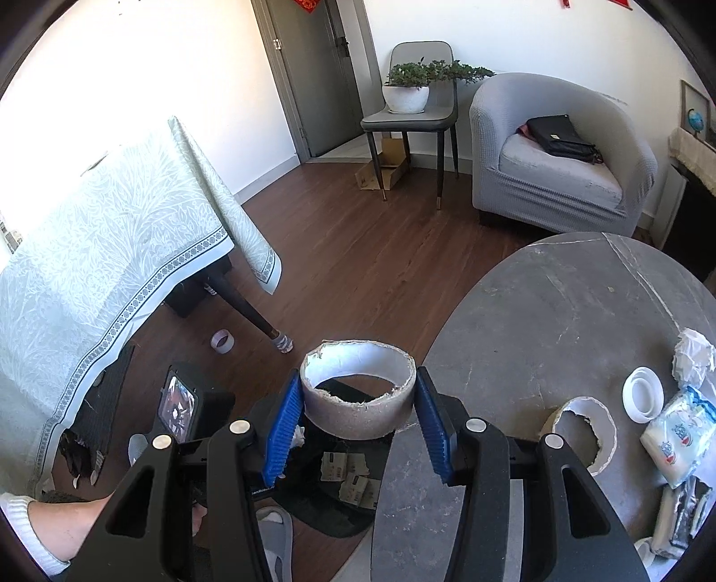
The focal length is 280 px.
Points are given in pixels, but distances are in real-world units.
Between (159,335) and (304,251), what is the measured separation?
2.593 feet

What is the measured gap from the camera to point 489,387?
0.148m

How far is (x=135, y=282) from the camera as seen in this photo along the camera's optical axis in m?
0.361

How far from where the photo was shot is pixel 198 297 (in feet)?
3.536

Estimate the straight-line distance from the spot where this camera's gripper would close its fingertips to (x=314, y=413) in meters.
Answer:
0.034

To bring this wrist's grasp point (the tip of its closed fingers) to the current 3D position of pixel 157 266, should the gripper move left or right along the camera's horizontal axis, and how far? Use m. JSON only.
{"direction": "left", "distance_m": 0.358}

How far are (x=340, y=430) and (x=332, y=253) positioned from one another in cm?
106.3

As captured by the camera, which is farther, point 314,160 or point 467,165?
point 314,160

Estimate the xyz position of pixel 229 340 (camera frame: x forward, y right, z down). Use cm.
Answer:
(88.2, -44.6, 13.6)

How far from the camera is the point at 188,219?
394mm

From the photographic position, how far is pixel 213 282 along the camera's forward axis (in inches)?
23.28

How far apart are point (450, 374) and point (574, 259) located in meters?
0.173

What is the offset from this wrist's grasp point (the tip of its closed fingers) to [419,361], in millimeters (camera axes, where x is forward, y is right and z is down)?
(599, 169, 125)

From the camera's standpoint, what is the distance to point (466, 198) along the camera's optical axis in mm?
1234

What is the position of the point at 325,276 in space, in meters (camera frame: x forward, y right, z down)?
(1.037, -0.120, -0.095)

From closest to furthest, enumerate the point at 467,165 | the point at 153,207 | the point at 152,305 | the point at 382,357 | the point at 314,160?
1. the point at 382,357
2. the point at 153,207
3. the point at 152,305
4. the point at 467,165
5. the point at 314,160

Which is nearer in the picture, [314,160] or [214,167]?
[214,167]

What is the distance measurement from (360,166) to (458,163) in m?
0.703

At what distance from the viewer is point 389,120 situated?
100.4 cm

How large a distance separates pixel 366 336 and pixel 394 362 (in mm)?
700

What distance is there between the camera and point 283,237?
51.32 inches

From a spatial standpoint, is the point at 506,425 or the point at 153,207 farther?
the point at 153,207

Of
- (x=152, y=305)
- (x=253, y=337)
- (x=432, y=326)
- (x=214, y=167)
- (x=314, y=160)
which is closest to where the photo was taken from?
(x=152, y=305)

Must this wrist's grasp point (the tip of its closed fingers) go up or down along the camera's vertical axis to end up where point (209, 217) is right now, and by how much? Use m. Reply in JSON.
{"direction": "up", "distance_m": 0.184}

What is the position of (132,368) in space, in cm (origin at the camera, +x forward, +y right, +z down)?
(92.0, -103.1, 30.4)

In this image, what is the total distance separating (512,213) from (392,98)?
29.10 inches

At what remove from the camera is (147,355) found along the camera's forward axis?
953 millimetres
